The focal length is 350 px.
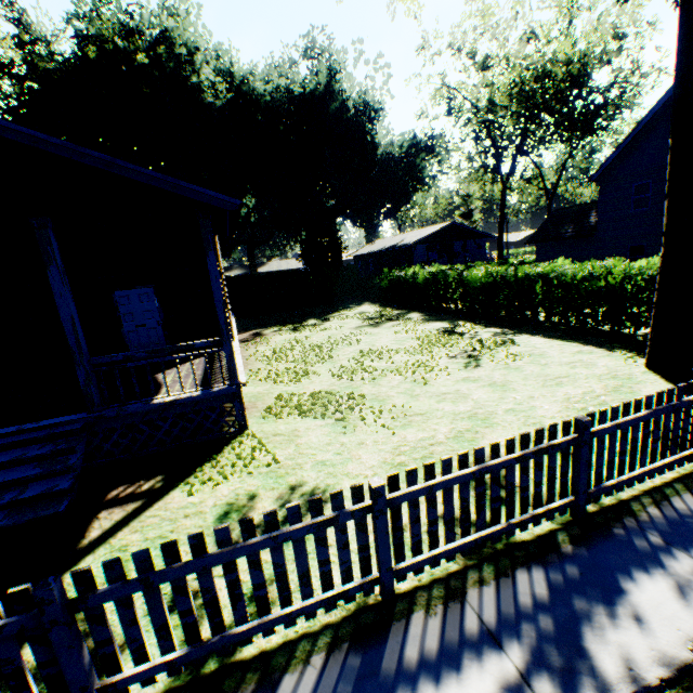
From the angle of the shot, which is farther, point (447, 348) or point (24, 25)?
point (24, 25)

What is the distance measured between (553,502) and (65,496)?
6974 millimetres

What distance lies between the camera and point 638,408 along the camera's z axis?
4.20 meters

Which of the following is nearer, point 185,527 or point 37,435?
point 185,527

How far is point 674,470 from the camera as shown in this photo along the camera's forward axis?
15.7 ft

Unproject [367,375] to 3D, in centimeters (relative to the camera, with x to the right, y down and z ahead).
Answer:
(62, 85, 1021)

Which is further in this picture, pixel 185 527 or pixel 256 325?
pixel 256 325

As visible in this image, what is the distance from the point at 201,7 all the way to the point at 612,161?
38.1 m

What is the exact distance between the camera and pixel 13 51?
23.8 m

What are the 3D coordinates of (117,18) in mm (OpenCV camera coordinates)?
(-21336, -30516, 32281)

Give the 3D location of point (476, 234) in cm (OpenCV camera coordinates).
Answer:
(1584, -1360, 4206)

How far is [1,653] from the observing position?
2434mm

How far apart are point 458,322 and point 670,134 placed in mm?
9913

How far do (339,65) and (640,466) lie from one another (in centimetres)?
4799

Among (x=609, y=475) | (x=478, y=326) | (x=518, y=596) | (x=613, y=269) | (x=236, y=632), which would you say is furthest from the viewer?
(x=478, y=326)

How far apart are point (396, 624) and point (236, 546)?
5.25 ft

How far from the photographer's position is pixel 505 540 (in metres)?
3.94

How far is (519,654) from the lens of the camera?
2744 mm

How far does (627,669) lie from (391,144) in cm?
4642

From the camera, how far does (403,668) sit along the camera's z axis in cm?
273

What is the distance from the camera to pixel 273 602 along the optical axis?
3.50m

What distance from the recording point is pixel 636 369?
844cm

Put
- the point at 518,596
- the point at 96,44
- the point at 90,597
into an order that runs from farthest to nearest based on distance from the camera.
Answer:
1. the point at 96,44
2. the point at 518,596
3. the point at 90,597
